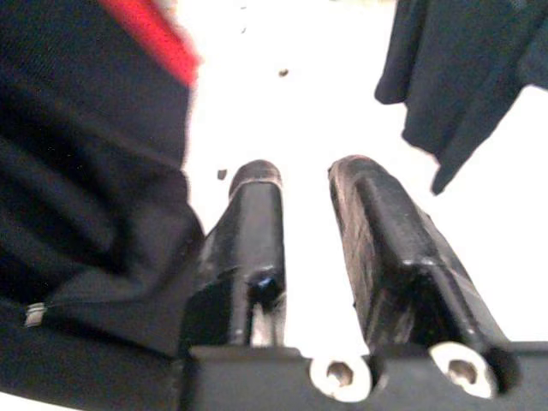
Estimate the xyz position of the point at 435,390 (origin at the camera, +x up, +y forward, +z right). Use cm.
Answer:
(-3.0, 5.5, 2.5)

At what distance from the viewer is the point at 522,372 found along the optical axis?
0.056 m

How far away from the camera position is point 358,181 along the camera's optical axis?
7.6cm

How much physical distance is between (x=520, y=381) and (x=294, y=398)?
3.6 cm

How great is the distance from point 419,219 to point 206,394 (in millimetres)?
47

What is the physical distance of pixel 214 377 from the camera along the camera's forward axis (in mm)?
54

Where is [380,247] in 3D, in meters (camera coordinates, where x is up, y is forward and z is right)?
(-0.009, 0.062, 0.019)

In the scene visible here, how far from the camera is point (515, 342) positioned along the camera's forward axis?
6.0 centimetres

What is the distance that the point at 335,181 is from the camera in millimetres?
90

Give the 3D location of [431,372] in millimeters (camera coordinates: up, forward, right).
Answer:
(-29, 57, 26)

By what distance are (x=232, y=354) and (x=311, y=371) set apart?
1.4cm

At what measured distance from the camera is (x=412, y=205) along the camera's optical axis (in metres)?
0.069

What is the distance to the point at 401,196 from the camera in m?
0.071

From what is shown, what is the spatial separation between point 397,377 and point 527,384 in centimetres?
2.0

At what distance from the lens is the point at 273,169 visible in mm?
86

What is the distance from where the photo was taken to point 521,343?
0.060 m
